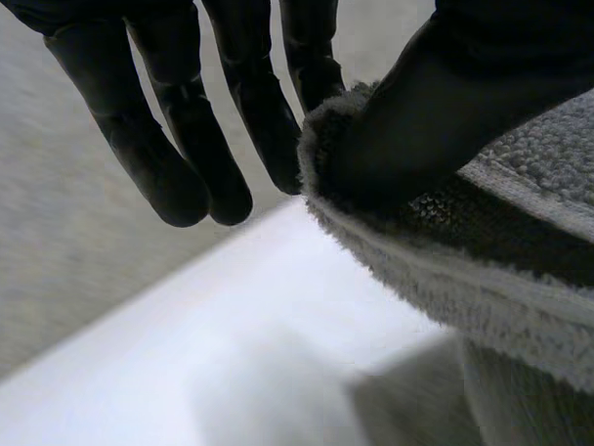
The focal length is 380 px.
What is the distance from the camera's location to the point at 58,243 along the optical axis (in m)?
0.539

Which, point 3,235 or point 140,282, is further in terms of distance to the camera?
point 140,282

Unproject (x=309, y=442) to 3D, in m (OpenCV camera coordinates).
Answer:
(0.008, 0.136, 0.235)

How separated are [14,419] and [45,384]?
4.8 centimetres

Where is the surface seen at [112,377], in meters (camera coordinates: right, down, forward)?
(-0.196, 0.164, 0.401)

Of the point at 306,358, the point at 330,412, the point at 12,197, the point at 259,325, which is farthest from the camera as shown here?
the point at 12,197

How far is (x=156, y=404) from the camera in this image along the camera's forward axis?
1.080ft

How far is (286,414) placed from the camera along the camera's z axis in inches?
10.31

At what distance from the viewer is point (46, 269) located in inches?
21.08

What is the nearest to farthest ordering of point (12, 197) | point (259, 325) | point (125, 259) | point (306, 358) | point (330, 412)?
point (330, 412) < point (306, 358) < point (259, 325) < point (12, 197) < point (125, 259)

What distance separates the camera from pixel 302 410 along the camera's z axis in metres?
0.260

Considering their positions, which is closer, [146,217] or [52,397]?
[52,397]

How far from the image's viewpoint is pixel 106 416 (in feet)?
1.126

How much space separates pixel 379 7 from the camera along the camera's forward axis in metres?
0.749

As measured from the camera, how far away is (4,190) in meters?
0.502

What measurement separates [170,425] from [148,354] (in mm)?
133

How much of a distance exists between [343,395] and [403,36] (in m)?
0.750

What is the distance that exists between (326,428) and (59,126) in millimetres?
519

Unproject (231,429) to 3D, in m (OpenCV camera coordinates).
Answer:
(-0.047, 0.147, 0.269)

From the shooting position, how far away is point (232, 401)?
0.295 m

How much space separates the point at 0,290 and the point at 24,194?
0.136 m

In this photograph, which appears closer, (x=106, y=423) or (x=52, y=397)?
(x=106, y=423)

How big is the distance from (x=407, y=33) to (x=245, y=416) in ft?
2.580
